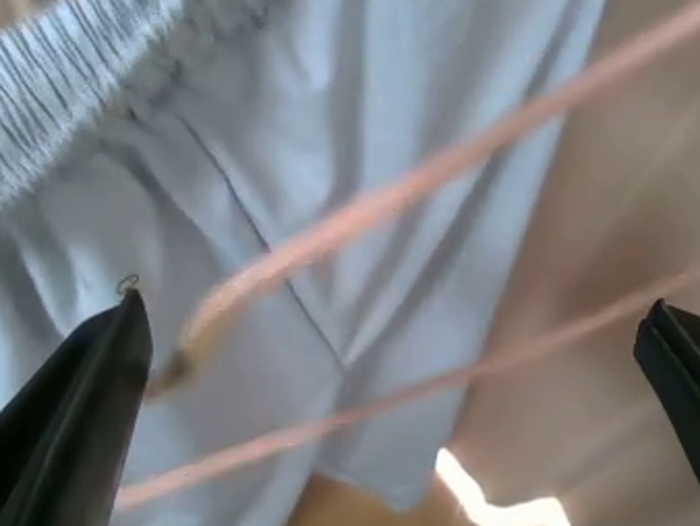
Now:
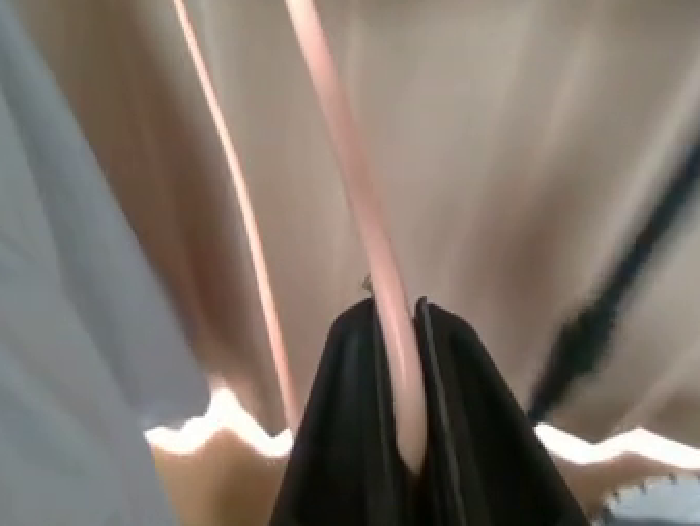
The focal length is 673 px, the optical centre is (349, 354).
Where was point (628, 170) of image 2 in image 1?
out of view
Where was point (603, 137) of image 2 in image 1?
out of view
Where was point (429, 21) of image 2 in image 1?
out of view
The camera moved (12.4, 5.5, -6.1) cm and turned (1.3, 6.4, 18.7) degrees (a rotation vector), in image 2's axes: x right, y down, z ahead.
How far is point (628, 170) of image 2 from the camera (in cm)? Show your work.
In image 1: out of view, so can't triangulate
Depth ≈ 60.9 cm
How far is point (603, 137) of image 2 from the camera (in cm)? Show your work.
In image 1: out of view, so can't triangulate
Depth ≈ 57.4 cm
